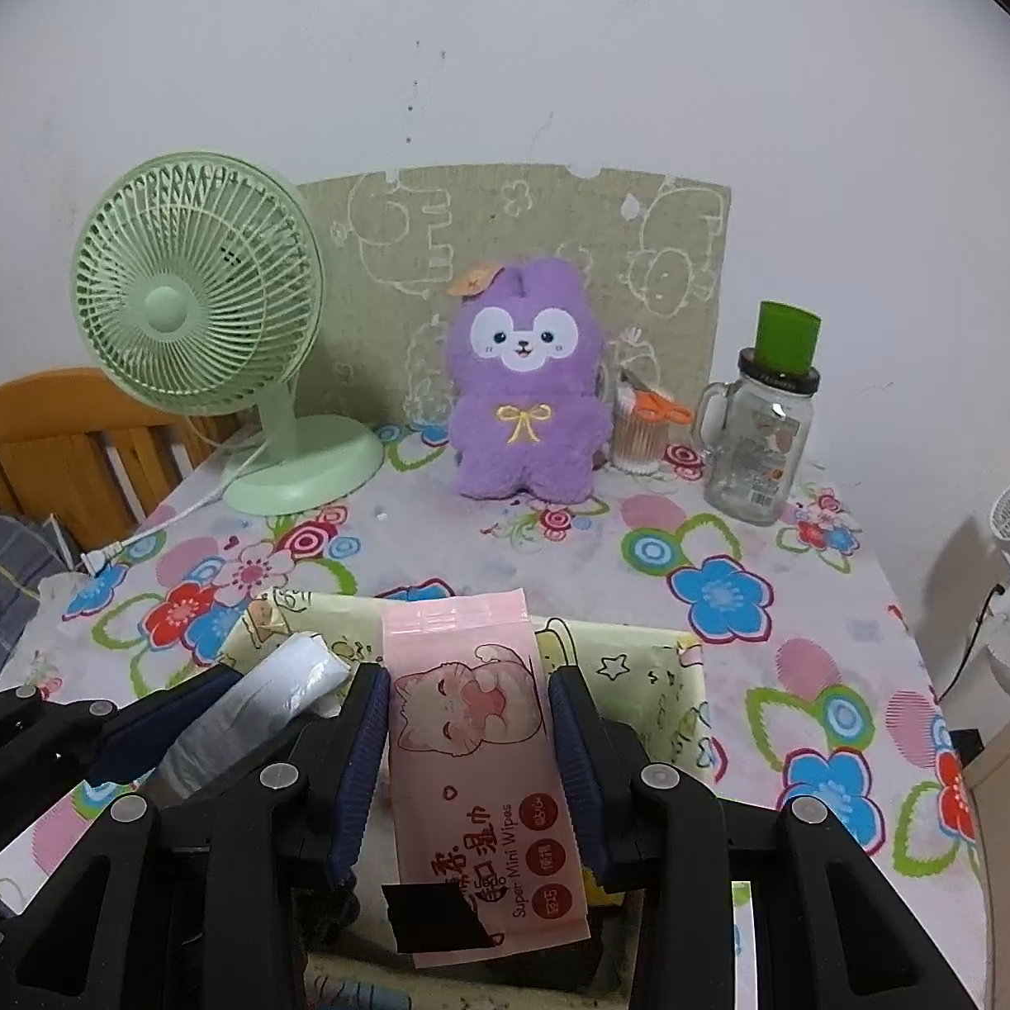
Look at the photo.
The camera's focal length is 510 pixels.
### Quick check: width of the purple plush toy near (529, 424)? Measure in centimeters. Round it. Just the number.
12

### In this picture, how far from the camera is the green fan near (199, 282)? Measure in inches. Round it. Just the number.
11

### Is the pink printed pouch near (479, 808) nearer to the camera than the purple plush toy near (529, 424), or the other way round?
pink printed pouch

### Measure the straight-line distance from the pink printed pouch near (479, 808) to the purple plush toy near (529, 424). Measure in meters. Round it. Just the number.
0.34

